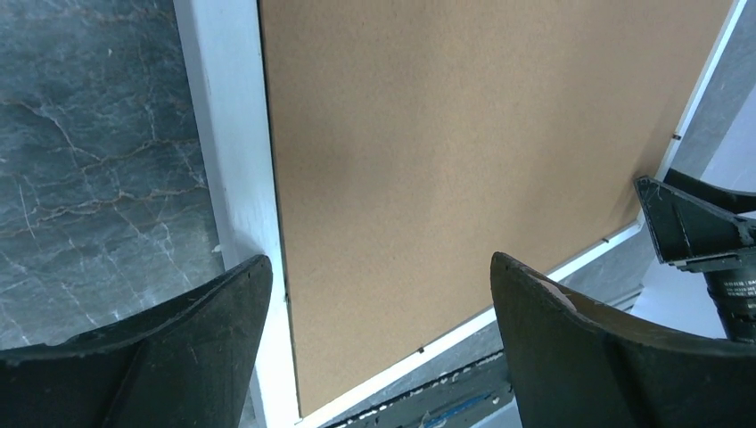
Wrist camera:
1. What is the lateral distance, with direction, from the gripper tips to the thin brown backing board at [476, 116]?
Right 51 mm.
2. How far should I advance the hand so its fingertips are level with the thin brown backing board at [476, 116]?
87 mm.
